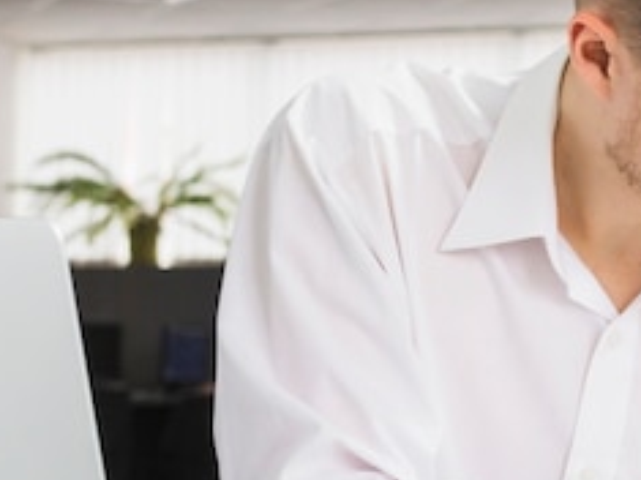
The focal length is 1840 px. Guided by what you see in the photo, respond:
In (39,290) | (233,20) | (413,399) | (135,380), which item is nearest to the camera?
(39,290)

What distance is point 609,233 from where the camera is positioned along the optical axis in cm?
158

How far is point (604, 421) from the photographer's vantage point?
1537 millimetres

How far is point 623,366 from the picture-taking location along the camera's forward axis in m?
1.55

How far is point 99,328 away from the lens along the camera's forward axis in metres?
8.90

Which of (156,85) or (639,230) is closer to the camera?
(639,230)

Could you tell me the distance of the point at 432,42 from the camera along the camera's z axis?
11311 millimetres

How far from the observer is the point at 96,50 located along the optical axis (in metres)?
12.1

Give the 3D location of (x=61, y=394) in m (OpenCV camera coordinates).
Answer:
(-0.13, 0.08, 0.92)

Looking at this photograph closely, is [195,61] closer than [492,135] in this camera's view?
No

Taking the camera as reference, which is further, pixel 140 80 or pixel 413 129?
pixel 140 80

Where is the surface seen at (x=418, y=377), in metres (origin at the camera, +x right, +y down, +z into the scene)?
(0.08, 0.11, 1.46)

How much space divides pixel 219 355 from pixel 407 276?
187 millimetres

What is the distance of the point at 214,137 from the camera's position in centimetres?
1183

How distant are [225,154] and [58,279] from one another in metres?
10.9

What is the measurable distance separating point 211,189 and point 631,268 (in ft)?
29.9

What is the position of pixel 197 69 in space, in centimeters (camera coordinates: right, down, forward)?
(-77, -108, 1186)

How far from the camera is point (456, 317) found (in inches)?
61.8

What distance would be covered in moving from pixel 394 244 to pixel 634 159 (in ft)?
0.71

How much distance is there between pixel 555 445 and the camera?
1.57 meters

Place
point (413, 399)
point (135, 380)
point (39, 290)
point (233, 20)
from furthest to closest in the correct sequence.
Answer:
point (233, 20) → point (135, 380) → point (413, 399) → point (39, 290)

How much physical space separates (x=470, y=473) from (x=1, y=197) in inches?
429

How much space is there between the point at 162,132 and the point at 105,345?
340cm
